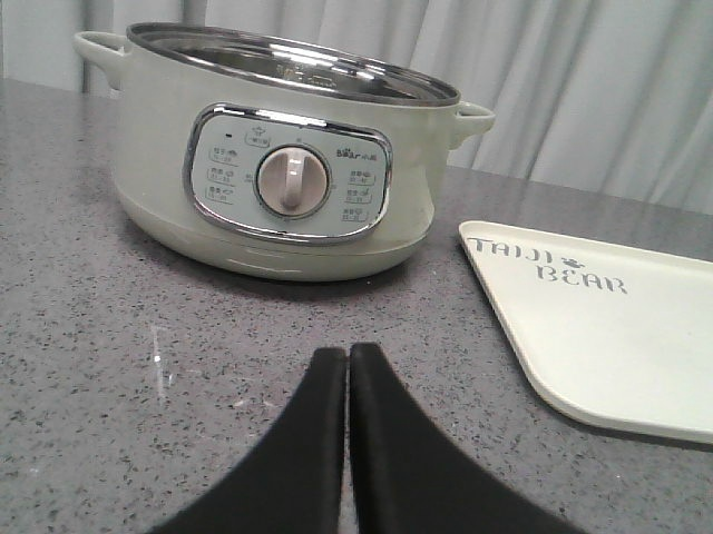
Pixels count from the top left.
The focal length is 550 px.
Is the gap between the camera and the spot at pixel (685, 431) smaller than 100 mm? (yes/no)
No
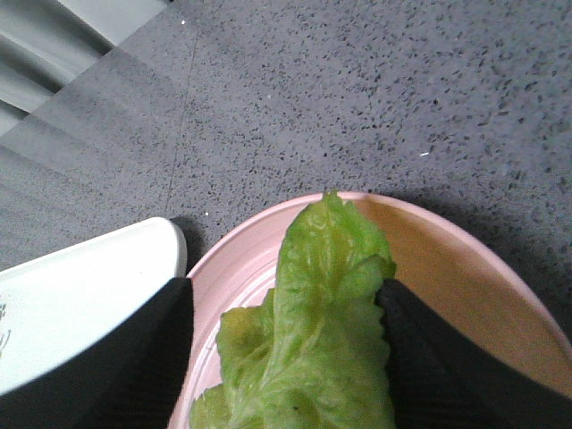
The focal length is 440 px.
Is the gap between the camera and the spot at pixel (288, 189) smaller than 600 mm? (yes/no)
Yes
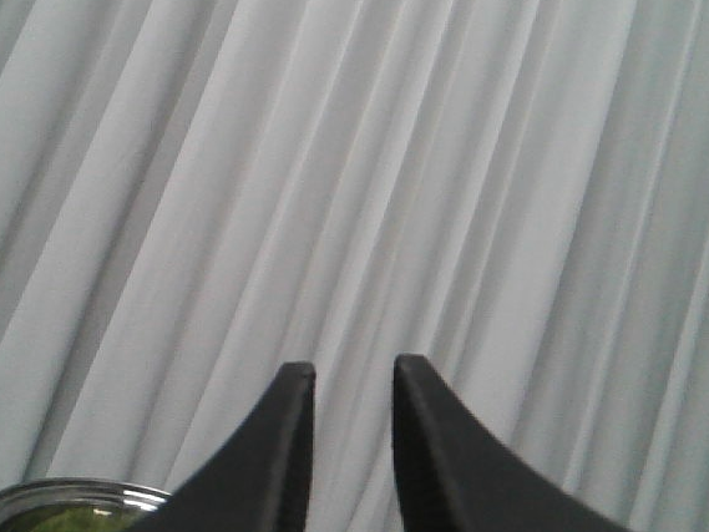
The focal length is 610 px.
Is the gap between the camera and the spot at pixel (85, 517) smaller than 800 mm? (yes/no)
Yes
